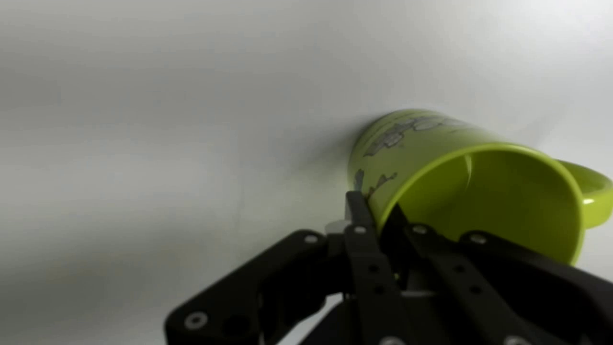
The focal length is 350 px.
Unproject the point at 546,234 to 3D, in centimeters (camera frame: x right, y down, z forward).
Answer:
(10.7, 2.7, 15.9)

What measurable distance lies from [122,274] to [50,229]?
0.186 ft

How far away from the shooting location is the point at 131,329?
26.7 cm

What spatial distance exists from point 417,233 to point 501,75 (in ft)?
0.472

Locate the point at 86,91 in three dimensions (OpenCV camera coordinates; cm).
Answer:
(-13.4, -5.0, 21.3)

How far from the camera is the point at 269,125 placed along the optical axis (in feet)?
0.727

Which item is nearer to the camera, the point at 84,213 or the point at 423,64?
the point at 423,64

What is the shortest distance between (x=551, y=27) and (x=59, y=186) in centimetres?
32.2

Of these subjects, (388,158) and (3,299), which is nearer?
(388,158)

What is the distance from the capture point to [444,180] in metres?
0.223

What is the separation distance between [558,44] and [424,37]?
0.081m

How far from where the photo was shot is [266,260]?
10.9cm

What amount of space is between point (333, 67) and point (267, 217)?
0.107m

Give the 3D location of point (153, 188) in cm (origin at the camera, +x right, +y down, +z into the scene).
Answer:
(-10.2, 0.9, 23.3)

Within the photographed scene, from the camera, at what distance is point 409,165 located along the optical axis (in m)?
0.143

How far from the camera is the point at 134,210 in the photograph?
237 mm

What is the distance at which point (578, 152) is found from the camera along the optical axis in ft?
0.760

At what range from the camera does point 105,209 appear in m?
0.237

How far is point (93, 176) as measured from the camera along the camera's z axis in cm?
23.0

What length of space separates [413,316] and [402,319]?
14 millimetres

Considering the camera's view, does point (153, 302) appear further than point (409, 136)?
Yes

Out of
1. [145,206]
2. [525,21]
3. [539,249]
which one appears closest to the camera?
[539,249]

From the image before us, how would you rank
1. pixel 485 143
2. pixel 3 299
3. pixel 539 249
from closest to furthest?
1. pixel 485 143
2. pixel 539 249
3. pixel 3 299
